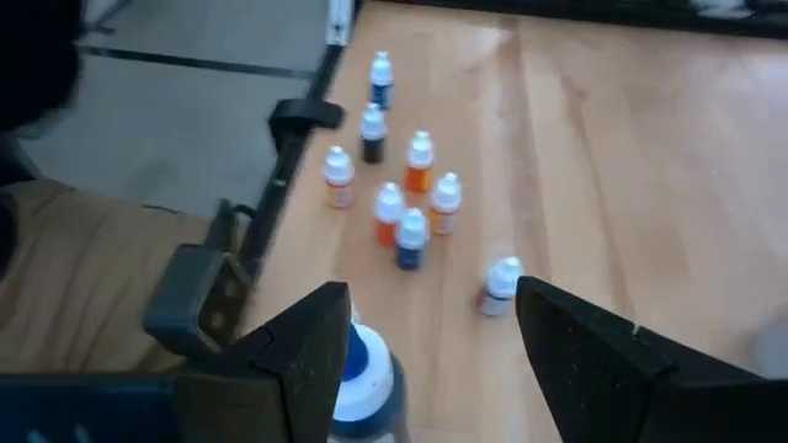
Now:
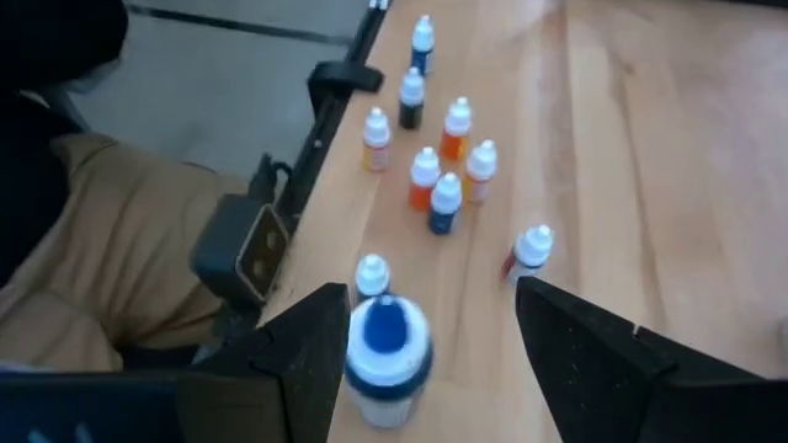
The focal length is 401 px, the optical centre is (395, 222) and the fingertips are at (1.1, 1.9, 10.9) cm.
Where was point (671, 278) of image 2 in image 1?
[643, 300]
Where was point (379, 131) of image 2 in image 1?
[341, 168]
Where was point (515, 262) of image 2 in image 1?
[485, 295]
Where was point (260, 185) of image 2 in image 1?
[217, 232]
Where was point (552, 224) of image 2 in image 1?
[520, 251]
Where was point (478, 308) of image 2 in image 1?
[452, 344]
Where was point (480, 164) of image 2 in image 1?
[445, 196]
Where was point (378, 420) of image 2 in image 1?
out of view
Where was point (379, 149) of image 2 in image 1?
[342, 187]
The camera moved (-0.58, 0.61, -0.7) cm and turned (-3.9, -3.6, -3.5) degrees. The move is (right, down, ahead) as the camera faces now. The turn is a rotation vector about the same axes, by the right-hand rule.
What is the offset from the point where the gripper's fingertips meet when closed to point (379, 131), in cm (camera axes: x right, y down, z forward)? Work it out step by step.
Match in image 1: (341, 168)
Lens distortion: small
Without the rotation = (341, 168) rotated by (3.9, 3.6, 3.5) degrees = (370, 138)
Parallax in x = 370 - 379 = -9 px, too small to triangulate
Depth by eye: about 26.2 cm
Right of the camera = (x - centre x) * depth / focal length = (379 - 395) * 26.2 / 401 = -1.0 cm
Down from the camera = (y - centre y) * depth / focal length = (131 - 222) * 26.2 / 401 = -5.9 cm
From the fingertips = (right, down, depth) - fingertips = (-1.0, -5.9, 26.2) - (1.1, 1.9, 10.9) = (-2.1, -7.8, 15.3) cm
Would closing now pinch that exact spot? no
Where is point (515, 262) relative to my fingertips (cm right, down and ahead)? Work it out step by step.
Match in image 1: (485, 295)
Lens distortion: small
Without the rotation = (485, 295) rotated by (3.9, 3.6, 3.5) degrees = (507, 274)
Parallax in y = 274 - 262 = 12 px
Pixels from centre = 274 - 222 = 52 px
Depth = (focal length * move down - pixels from centre * move ahead) / parallax = (401 * 0.61 - 52 * (-0.7)) / 12 = (244.61 - (-36.4)) / 12 = 281.01 / 12 = 23.4 cm
Right of the camera = (x - centre x) * depth / focal length = (515 - 395) * 23.4 / 401 = 7.0 cm
Down from the camera = (y - centre y) * depth / focal length = (262 - 222) * 23.4 / 401 = 2.3 cm
From the fingertips = (right, down, depth) - fingertips = (7.0, 2.3, 23.4) - (1.1, 1.9, 10.9) = (5.9, 0.4, 12.5) cm
Would closing now pinch that exact spot? no
